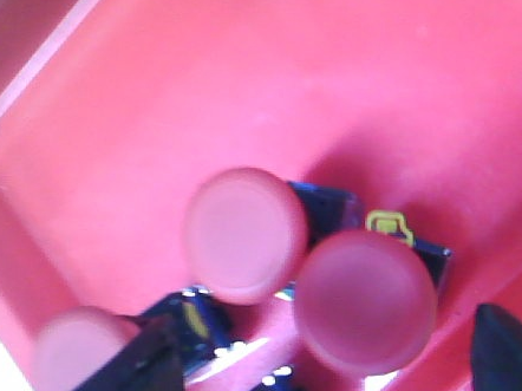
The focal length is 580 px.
The alignment correction needed for the red tray at (x=493, y=82) in the end effector's frame is 2.4 inches to the right and 1.4 inches up.
Ignoring sideways offset, the red tray at (x=493, y=82) is ahead of the fingertips along the tool axis by 4.4 inches.
